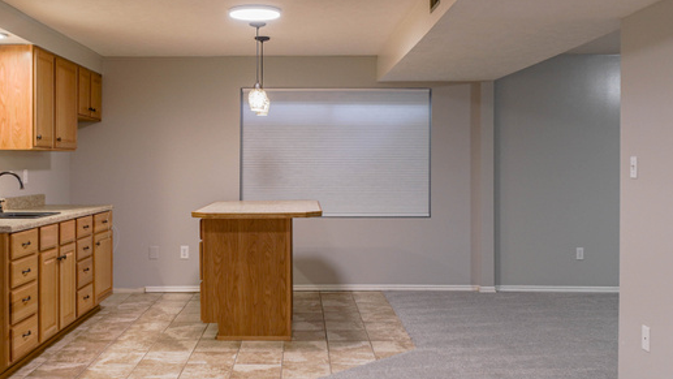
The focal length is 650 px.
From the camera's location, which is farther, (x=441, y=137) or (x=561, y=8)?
(x=441, y=137)

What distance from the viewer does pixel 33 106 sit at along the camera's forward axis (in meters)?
4.44

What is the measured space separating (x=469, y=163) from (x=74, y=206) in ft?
12.2

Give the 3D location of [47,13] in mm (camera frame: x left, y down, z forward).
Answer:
(2007, -1219, 4318)

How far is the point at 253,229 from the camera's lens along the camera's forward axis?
4.51 meters

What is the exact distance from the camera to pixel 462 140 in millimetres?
6393

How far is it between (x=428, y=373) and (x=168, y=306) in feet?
8.61

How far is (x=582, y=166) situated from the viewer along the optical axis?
21.0 ft

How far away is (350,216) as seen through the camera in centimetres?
637

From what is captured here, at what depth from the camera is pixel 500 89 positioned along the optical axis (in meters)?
6.38

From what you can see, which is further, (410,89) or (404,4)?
(410,89)

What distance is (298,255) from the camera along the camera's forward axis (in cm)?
635

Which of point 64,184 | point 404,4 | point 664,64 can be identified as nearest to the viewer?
point 664,64

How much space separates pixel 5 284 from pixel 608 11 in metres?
3.53

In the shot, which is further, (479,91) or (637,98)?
(479,91)

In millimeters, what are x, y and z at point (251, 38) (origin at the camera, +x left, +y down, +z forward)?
(714, -1258, 5321)

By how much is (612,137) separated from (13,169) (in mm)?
5355

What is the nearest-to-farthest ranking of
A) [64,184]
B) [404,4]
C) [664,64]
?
[664,64] < [404,4] < [64,184]

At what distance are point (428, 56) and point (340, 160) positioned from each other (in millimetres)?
1832

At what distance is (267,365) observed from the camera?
4.03 m

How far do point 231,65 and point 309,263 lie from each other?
6.80 ft

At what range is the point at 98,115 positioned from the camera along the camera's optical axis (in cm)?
595

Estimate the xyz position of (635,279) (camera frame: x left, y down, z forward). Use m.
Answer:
(-1.51, 0.45, 3.45)
